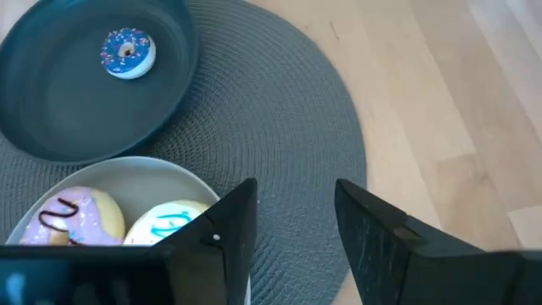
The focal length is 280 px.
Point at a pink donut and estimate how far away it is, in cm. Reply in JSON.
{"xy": [72, 213], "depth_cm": 19.8}
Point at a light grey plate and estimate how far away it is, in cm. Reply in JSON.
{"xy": [144, 181], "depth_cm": 23.3}
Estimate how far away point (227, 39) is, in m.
0.272
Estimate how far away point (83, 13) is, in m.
0.284
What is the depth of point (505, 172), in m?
0.211
